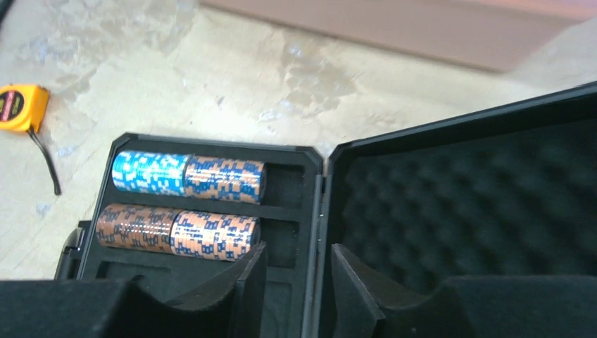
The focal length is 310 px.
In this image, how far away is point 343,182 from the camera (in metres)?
0.273

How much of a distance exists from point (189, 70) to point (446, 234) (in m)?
0.335

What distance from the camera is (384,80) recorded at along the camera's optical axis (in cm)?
35.2

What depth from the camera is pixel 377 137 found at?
9.34 inches

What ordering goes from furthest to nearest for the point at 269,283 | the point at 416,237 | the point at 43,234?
the point at 43,234
the point at 269,283
the point at 416,237

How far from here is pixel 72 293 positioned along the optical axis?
0.032 meters

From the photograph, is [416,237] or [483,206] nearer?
[483,206]

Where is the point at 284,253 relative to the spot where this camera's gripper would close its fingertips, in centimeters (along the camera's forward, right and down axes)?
(13.5, -1.5, 3.9)

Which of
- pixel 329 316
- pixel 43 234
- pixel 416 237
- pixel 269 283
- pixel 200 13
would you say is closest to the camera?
pixel 416 237

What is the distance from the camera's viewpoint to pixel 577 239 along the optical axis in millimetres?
150

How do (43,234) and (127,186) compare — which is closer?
(127,186)

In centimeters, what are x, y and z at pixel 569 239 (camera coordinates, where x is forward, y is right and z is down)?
(15.2, 13.4, 3.4)

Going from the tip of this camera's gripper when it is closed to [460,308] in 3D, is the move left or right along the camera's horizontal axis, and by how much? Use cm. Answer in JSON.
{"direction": "right", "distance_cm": 2.2}

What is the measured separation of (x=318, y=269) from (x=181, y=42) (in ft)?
1.055

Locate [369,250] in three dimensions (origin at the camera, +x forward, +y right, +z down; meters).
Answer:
(0.244, 0.052, 0.062)

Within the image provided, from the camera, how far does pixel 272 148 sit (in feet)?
0.934

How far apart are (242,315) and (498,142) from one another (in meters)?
0.183

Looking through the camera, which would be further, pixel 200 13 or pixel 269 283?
pixel 200 13

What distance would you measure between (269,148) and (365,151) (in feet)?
0.289

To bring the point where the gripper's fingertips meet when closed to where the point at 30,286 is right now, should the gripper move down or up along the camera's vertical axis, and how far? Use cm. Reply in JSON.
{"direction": "up", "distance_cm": 2.4}

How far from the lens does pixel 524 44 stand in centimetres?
28.7

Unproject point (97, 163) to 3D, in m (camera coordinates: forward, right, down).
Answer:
(0.350, -0.239, -0.011)

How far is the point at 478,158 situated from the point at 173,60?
0.354 metres

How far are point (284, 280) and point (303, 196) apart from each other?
7.4 centimetres

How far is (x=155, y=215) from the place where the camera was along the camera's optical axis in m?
0.263

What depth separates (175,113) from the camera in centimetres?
35.9

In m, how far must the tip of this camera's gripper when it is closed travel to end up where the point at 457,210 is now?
0.116
